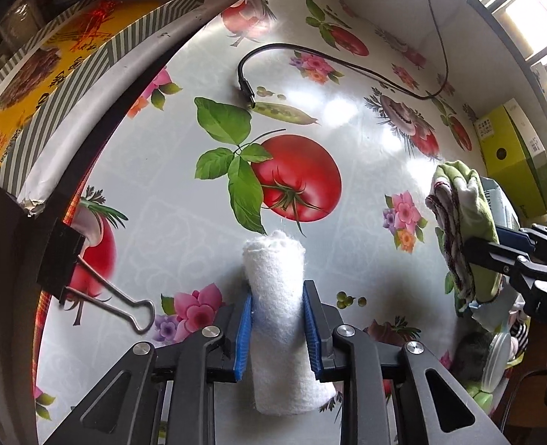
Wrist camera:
What's the depth of the green cloth located at <463, 239> in this frame?
Answer:
about 4.7 inches
Can you tell how far the white rolled towel located at <279, 314> is from the camera?
Answer:
about 3.9 inches
So how far away from us is point <276, 75> in this picture?
Answer:
about 7.1 inches
